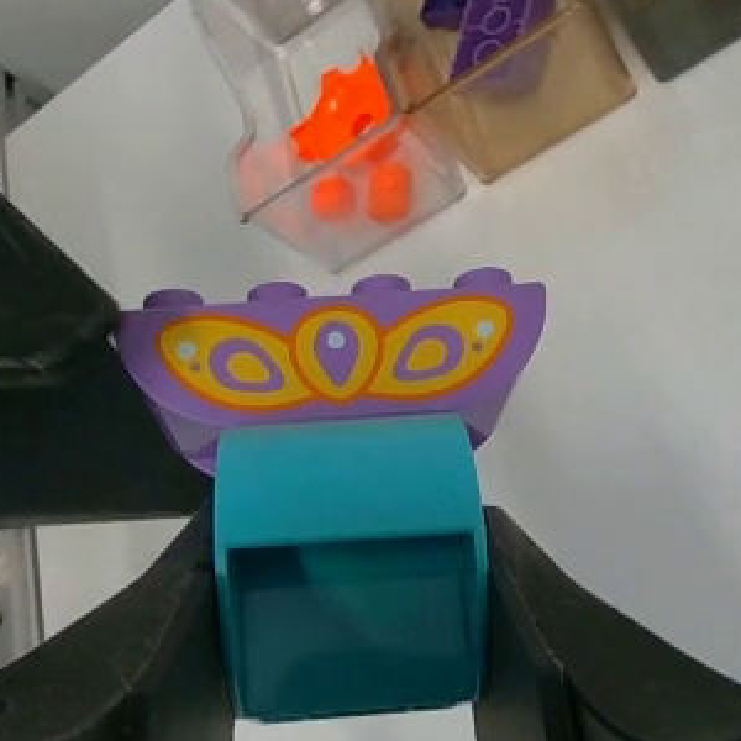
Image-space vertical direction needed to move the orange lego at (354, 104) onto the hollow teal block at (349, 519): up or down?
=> down
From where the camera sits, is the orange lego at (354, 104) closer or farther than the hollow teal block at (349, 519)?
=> farther
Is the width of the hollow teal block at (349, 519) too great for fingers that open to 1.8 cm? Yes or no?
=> yes
